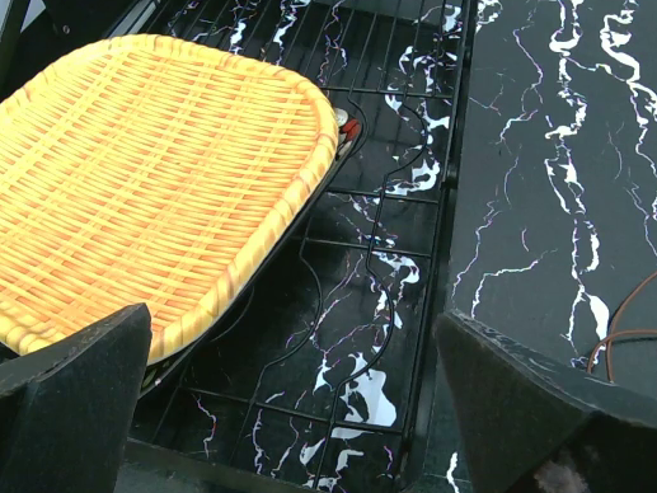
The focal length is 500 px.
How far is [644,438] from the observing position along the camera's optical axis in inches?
2.52

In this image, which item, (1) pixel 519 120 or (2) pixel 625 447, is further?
(1) pixel 519 120

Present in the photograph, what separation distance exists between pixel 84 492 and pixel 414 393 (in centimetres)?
16.0

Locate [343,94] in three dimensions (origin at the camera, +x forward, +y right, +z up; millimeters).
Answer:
(357, 10, 108)

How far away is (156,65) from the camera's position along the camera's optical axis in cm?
30.0

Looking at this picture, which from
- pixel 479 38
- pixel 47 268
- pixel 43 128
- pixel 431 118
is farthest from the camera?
pixel 479 38

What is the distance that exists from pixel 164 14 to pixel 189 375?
1.052 feet

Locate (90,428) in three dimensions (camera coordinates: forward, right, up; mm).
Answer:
(102, -51, -39)

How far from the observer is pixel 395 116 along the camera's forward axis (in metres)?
0.34

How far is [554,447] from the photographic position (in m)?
0.09

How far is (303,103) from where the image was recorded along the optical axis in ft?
0.87

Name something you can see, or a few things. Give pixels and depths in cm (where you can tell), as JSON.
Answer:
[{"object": "woven orange tray", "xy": [109, 167], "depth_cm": 26.8}, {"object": "black wire rack", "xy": [402, 332]}]

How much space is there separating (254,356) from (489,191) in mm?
173

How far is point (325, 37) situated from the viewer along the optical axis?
397 mm

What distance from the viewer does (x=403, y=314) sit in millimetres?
257

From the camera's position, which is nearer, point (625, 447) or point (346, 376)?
point (625, 447)

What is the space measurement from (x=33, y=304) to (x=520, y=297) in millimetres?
236

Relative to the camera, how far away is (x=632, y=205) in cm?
30.3
